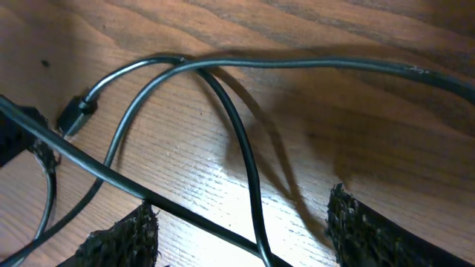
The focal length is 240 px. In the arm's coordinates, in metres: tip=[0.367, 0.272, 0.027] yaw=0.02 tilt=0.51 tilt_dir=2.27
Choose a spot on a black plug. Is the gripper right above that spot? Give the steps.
Black plug: at (79, 110)
Going straight down, the gripper lands at: (253, 199)
Gap right in the picture ≈ -0.115 m
Gap up in the picture ≈ 0.045 m
Picture right, in the arm's axes = (cos(yaw), sin(yaw)) = (cos(0.02), sin(0.02)) = (1.000, 0.020)
Picture up, in the arm's axes = (-sin(yaw), cos(yaw)) = (-0.020, 1.000)
Move = gap right · picture right + gap up · picture up = -0.115 · (1.000, 0.020) + 0.045 · (-0.020, 1.000) = (-0.116, 0.043) m
Target = tip + move = (0.367, 0.272) + (-0.116, 0.043) = (0.251, 0.315) m
Distance to move = √((-0.116)² + 0.043²) = 0.124 m
Lined up (within 0.02 m)? 0.124 ≥ 0.02, so no
